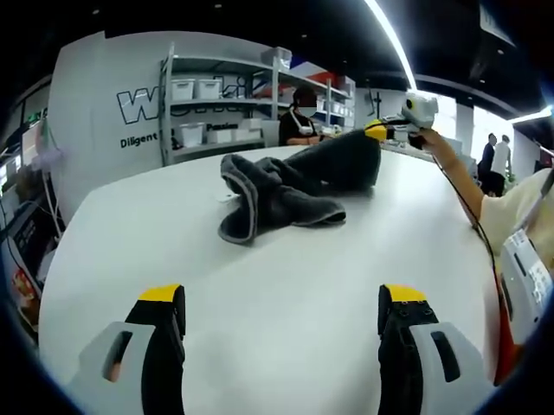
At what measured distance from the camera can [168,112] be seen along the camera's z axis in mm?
1410

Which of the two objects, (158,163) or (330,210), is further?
(158,163)

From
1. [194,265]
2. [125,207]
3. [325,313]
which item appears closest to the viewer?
[325,313]

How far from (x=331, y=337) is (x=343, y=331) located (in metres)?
0.013

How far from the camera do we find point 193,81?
1.479m

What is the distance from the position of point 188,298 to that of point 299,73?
4.380 metres

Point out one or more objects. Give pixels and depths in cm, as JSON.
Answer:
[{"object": "tabletop", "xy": [286, 269], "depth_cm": 21.7}]

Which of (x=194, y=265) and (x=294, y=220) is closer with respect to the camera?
(x=194, y=265)

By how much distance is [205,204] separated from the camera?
0.379m

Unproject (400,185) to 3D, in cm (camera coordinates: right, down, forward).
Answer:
(43.1, -8.1, 55.8)

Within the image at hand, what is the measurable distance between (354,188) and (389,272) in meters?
0.316

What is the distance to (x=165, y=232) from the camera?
0.275m

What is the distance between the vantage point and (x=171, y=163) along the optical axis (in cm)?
167.6

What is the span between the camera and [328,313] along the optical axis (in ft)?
0.513

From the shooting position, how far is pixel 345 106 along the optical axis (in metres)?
3.674

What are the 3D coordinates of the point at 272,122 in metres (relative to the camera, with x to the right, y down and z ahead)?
(-0.081, -0.827, 1.643)

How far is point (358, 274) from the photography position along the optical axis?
204 mm

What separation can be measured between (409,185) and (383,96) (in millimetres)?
5914
